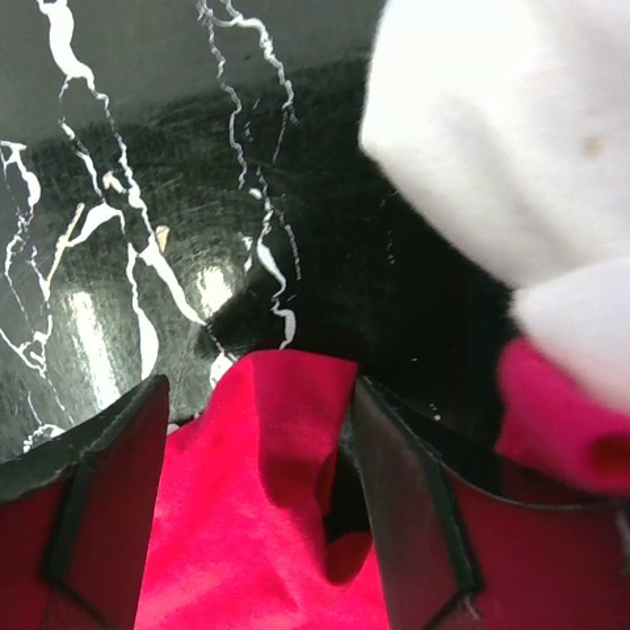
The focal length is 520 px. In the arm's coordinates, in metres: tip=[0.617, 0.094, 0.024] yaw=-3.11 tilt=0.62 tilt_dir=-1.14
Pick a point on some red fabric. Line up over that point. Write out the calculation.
Red fabric: at (242, 558)
Where the gripper would land: (257, 387)
Error right in the image ≈ -0.005 m
Error up in the image ≈ -0.061 m
Image right, in the arm's axes = (cos(yaw), sin(yaw)) = (cos(-3.11), sin(-3.11)) = (-1.000, -0.032)
Image up, in the arm's axes = (-sin(yaw), cos(yaw)) = (0.032, -1.000)
Move = error right × image right + error up × image up = -0.005 × (-1.000, -0.032) + (-0.061) × (0.032, -1.000) = (0.003, 0.061) m
Target = tip + move = (0.617, 0.094) + (0.003, 0.061) = (0.620, 0.155) m
Length of the move = √(0.003² + 0.061²) = 0.061 m
Already lined up (within 0.02 m)? 0.061 ≥ 0.02, so no
